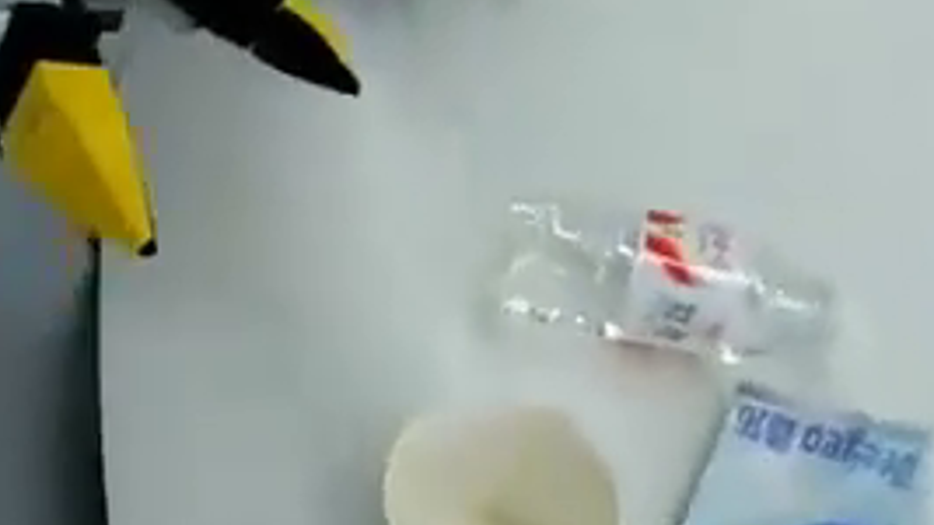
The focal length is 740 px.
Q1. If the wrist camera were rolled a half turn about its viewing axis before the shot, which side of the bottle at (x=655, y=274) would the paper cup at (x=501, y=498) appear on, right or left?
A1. Right

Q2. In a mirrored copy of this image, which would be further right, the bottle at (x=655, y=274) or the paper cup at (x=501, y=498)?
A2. The paper cup

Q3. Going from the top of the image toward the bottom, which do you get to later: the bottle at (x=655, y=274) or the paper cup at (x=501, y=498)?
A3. The paper cup

